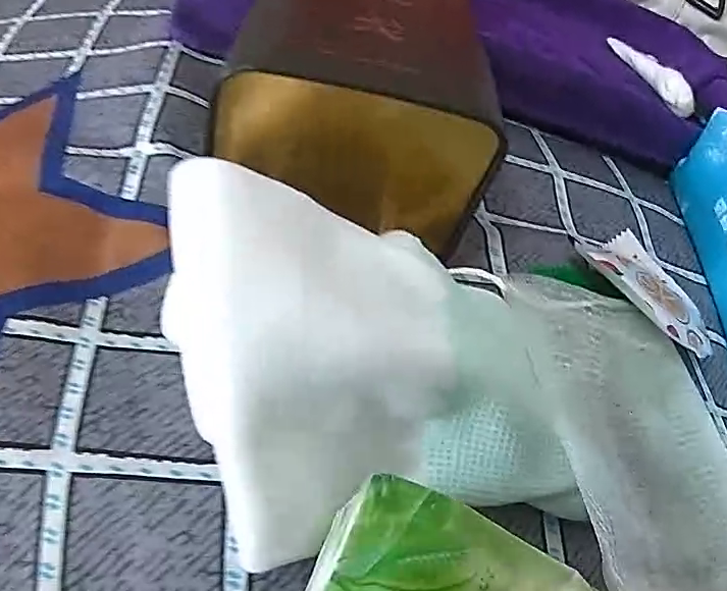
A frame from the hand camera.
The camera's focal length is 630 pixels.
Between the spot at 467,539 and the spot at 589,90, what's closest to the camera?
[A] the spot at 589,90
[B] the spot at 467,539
[B] the spot at 467,539
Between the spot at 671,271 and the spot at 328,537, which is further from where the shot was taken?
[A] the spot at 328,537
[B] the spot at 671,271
[B] the spot at 671,271
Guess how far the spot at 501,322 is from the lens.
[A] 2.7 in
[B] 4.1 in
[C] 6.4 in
[C] 6.4 in
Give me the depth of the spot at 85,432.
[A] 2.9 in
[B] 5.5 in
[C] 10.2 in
[B] 5.5 in
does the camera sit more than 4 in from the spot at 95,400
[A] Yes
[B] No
[A] Yes
